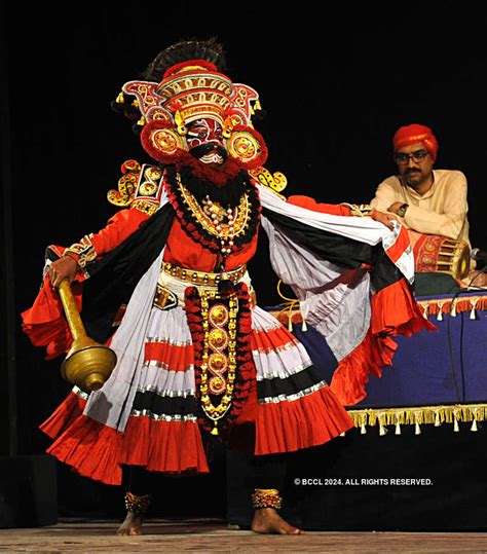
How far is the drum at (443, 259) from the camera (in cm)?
921.8
